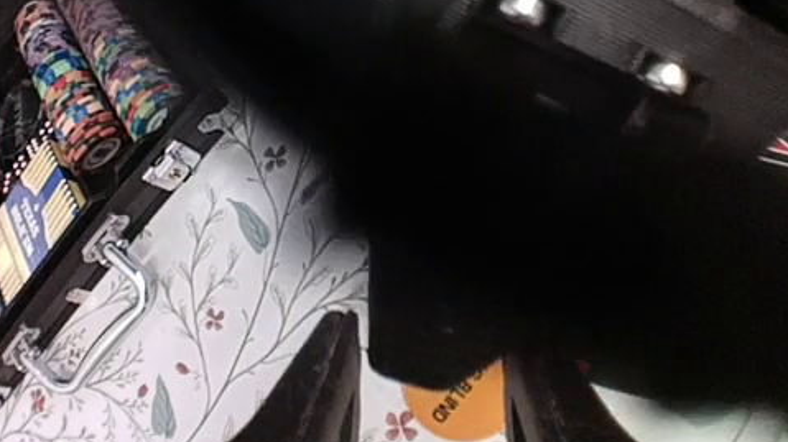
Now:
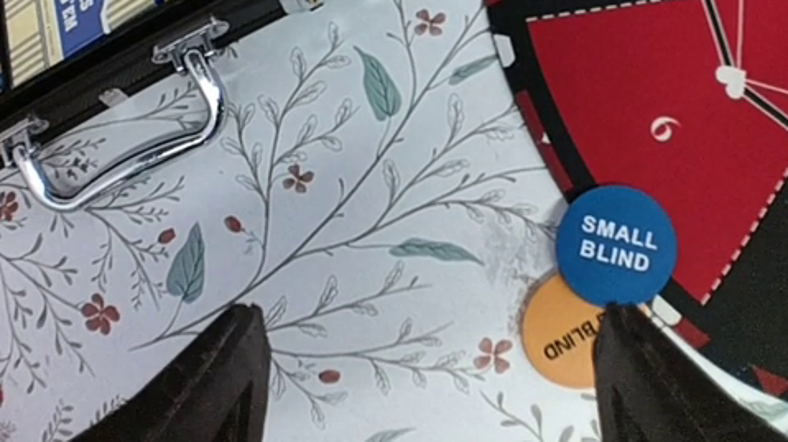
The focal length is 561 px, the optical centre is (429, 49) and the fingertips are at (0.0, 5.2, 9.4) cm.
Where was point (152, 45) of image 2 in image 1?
[80, 249]
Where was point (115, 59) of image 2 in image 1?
[62, 267]
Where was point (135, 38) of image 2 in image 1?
[67, 247]
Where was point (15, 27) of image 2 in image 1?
out of view
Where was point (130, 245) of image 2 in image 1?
[122, 405]
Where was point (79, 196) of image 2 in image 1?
[76, 377]
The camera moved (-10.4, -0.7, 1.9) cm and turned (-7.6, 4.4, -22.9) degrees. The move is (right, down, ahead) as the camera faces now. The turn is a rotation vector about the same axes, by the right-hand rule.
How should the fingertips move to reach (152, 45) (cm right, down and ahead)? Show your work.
Same point in image 1: (80, 249)
Lens distortion: too large to triangulate
Depth by eye ≈ 21.0 cm
Right of the camera ≈ -11.3 cm
Down from the camera ≈ -0.2 cm
From the fingertips = (right, down, depth) - fingertips = (-11.3, -0.2, 21.0) - (0.0, 5.2, 9.4) = (-11.3, -5.4, 11.6) cm
Is that point where the fingertips would close? no
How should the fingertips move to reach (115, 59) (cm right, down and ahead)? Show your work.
Same point in image 1: (62, 267)
Lens distortion: too large to triangulate
Depth by eye ≈ 20.6 cm
Right of the camera ≈ -12.8 cm
Down from the camera ≈ 0.4 cm
From the fingertips = (right, down, depth) - fingertips = (-12.8, 0.4, 20.6) - (0.0, 5.2, 9.4) = (-12.8, -4.8, 11.2) cm
Is that point where the fingertips would close? no
